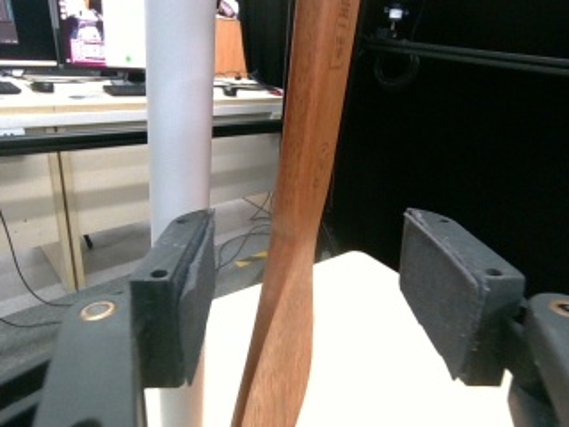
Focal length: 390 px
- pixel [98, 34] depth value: 1.40 m.
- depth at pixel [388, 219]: 1.51 m.
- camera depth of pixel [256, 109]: 1.63 m.
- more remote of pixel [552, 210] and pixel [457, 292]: Pixel [552, 210].
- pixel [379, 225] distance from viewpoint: 1.54 m.
